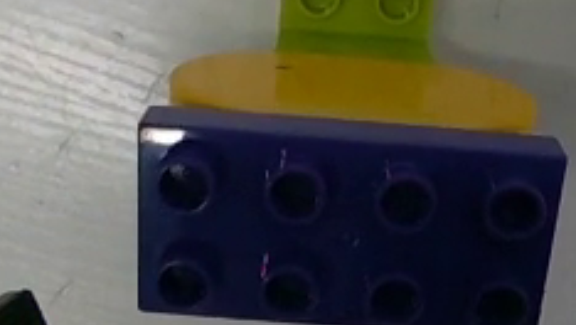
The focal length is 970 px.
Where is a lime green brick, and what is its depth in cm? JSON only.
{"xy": [358, 1], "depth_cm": 20.1}
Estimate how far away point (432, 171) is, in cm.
14.1
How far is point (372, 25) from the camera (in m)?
0.203
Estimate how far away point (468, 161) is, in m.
0.140
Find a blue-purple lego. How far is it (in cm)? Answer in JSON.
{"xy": [281, 217], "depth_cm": 14.0}
